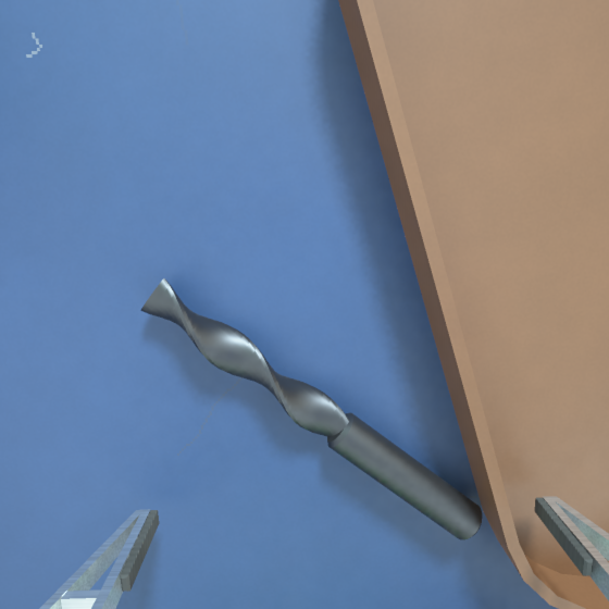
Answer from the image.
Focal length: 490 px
Estimate the distance between the camera and the point at <276, 464>.
(A) 2.8 in
(B) 5.1 in
=> B
How far back from the lens is the point at <302, 0>?
(A) 4.3 in
(B) 2.3 in
=> A
What is the depth value of the point at <405, 307>?
(A) 4.8 in
(B) 7.7 in
(C) 3.0 in
(D) 1.9 in
=> A
In this picture, how far from the camera is the point at <606, 85>?
(A) 2.3 in
(B) 4.4 in
(C) 8.3 in
(D) 15.6 in
=> B
Is the point at <194, 429> out past 10 in from the camera?
(A) Yes
(B) No
=> B
Estimate how far from the lens the point at <512, 201> is.
(A) 15.1 in
(B) 27.5 in
(C) 4.6 in
(D) 8.3 in
=> C
